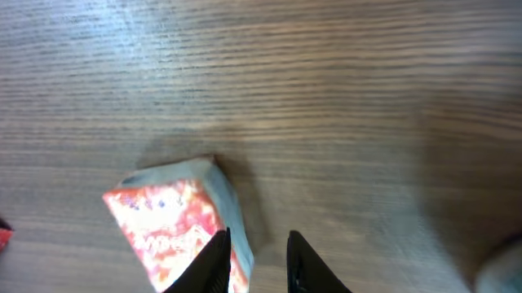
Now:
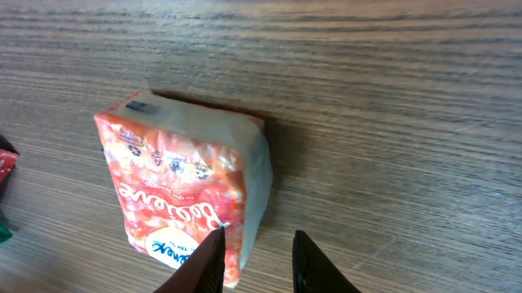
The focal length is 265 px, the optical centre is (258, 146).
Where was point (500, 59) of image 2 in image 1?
[335, 147]
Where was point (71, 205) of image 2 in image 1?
[61, 270]
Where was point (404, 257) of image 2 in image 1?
hidden
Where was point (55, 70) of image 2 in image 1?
[57, 164]
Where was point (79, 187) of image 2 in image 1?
[70, 252]
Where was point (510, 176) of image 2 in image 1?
[363, 208]
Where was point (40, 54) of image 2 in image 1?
[45, 154]
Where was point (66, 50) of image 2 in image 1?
[67, 151]
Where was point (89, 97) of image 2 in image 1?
[83, 181]
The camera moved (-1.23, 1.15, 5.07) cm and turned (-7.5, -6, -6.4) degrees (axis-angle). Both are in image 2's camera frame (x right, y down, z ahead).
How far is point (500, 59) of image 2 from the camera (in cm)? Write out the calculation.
Same point in image 1: (335, 147)
Lens distortion: small
Corrected for the turn = (335, 147) rotated by (7.5, 6, 6.4) degrees = (368, 122)
Disparity in x = 368 - 500 = -132 px
Pixels from centre = 368 - 258 = 110 px
Depth = (focal length × move right - pixels from centre × move ahead) / disparity = (265 × (-1.23) - 110 × 5.07) / (-132) = (-325.95 - 557.7) / (-132) = -883.65 / (-132) = 6.7 cm
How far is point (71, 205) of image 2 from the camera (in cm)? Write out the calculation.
Same point in image 1: (61, 270)
Lens distortion: small
Corrected for the turn = (61, 270) rotated by (7.5, 6, 6.4) degrees = (99, 205)
Disparity in x = 99 - 71 = 28 px
Pixels from centre = 99 - 258 = -159 px
Depth = (focal length × move right - pixels from centre × move ahead) / disparity = (265 × (-1.23) - (-159) × 5.07) / 28 = (-325.95 - (-806.13)) / 28 = 480.18 / 28 = 17.1 cm
